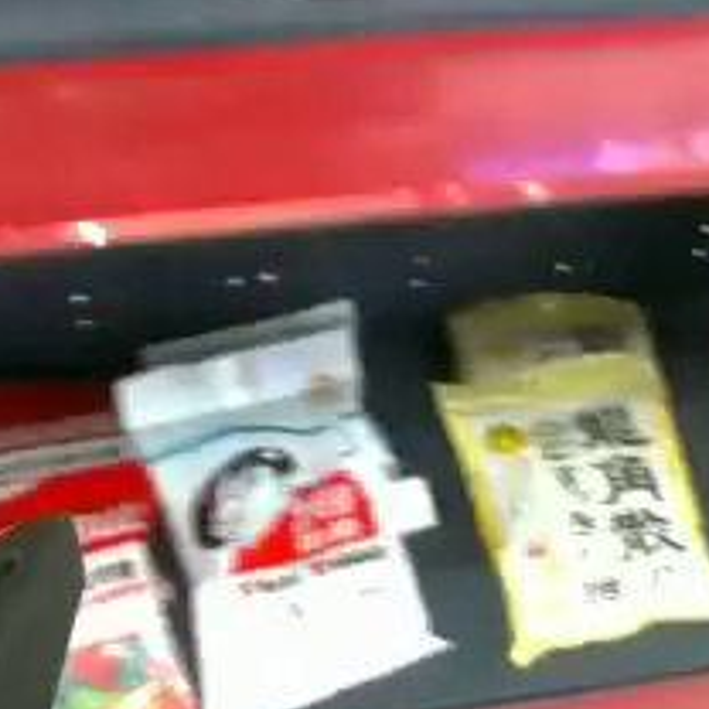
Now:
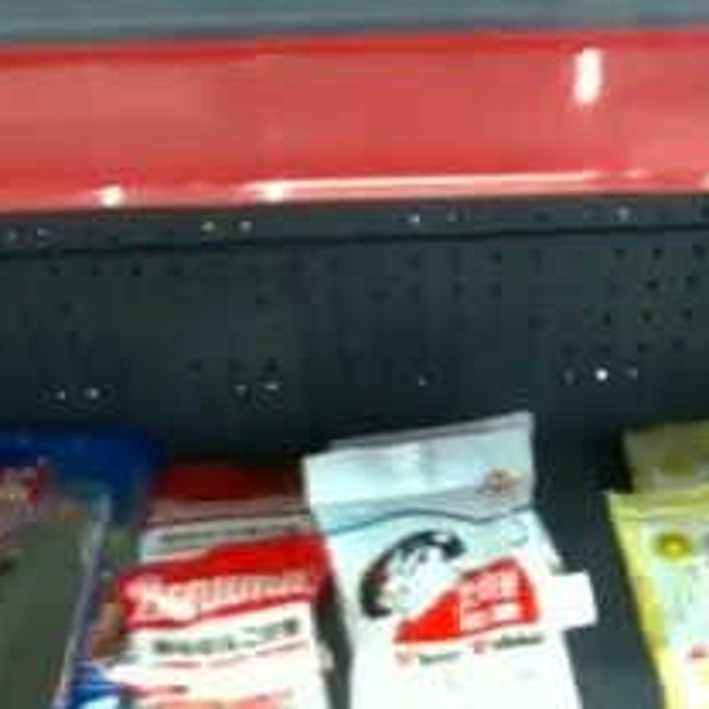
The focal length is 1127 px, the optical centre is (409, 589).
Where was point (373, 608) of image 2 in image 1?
[207, 538]
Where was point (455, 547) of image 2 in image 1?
[284, 463]
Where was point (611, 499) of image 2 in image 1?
[439, 391]
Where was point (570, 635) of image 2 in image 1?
[410, 541]
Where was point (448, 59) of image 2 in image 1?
[223, 79]
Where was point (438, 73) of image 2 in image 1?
[213, 94]
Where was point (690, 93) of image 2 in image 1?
[491, 99]
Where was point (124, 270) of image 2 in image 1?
out of view
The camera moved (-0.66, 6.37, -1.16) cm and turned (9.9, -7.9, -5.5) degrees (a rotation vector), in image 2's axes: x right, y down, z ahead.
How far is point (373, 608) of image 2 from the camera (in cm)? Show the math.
In image 1: (207, 538)
Lens distortion: small
Without the rotation = (207, 538) rotated by (-9.9, 7.9, 5.5) degrees = (360, 721)
Parallax in y = 721 - 608 = 113 px
Pixels from centre = 721 - 589 = 132 px
Depth = (focal length * move down - pixels from centre * move ahead) / parallax = (1127 * 6.37 - 132 * (-1.16)) / 113 = (7178.99 - (-153.12)) / 113 = 7332.11 / 113 = 64.9 cm
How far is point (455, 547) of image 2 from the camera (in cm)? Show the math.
In image 1: (284, 463)
Lens distortion: small
Without the rotation = (284, 463) rotated by (-9.9, 7.9, 5.5) degrees = (443, 655)
Parallax in y = 655 - 547 = 108 px
Pixels from centre = 655 - 589 = 66 px
Depth = (focal length * move down - pixels from centre * move ahead) / parallax = (1127 * 6.37 - 66 * (-1.16)) / 108 = (7178.99 - (-76.56)) / 108 = 7255.55 / 108 = 67.2 cm
